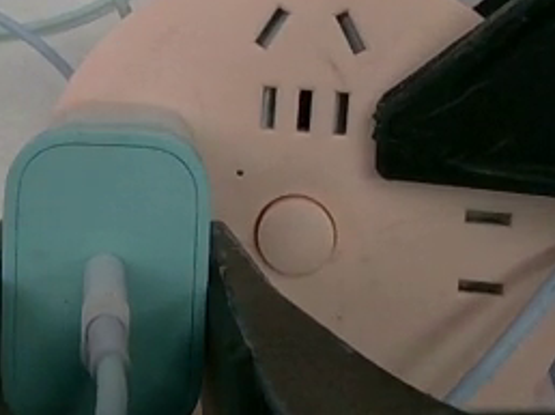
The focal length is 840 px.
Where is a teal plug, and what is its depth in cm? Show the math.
Position in the image: (110, 183)
Endpoints: (2, 271), (206, 277)
Apparent size = sqrt((206 - 2)^2 + (277 - 271)^2) = 204 px
Real size ≈ 2.7 cm
Distance from the camera = focal length * real size / apparent size = 840 * 2.7 / 204 = 11.1 cm
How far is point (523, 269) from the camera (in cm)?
15.0
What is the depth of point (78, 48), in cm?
24.8
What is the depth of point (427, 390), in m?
0.15
